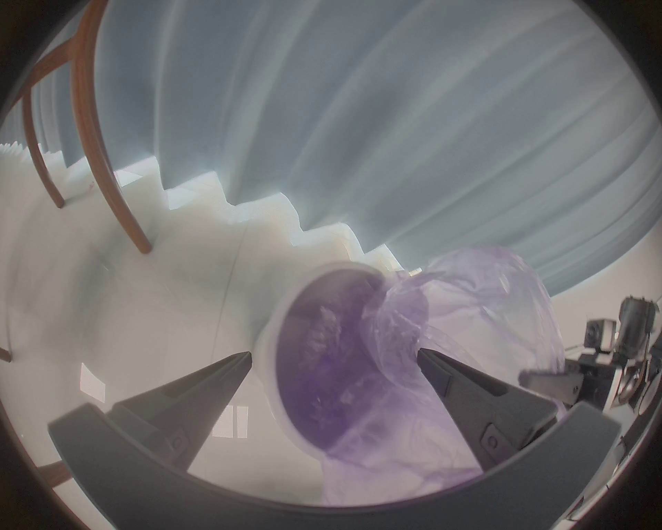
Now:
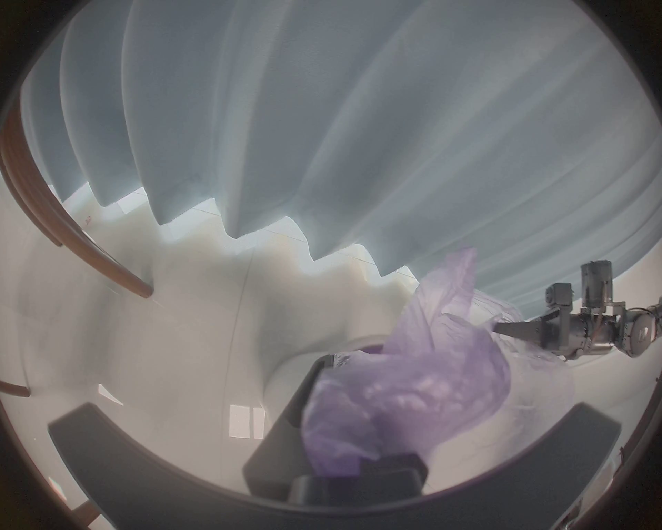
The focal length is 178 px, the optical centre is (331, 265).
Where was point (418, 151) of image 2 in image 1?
[389, 131]
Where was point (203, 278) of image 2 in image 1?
[201, 241]
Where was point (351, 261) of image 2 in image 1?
[336, 238]
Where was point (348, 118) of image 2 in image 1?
[337, 109]
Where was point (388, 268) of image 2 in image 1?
[369, 246]
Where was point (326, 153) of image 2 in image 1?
[318, 136]
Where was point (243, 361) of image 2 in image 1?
[233, 318]
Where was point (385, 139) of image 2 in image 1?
[365, 124]
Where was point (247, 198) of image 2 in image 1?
[250, 167]
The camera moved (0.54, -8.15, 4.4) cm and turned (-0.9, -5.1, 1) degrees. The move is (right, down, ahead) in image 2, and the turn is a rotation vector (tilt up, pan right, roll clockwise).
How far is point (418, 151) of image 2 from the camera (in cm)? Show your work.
Same point in image 1: (389, 131)
Lens distortion: too large to triangulate
Depth ~ 17.9 cm
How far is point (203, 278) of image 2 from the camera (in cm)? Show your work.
Same point in image 1: (201, 241)
Lens distortion: too large to triangulate
Depth ~ 32.1 cm
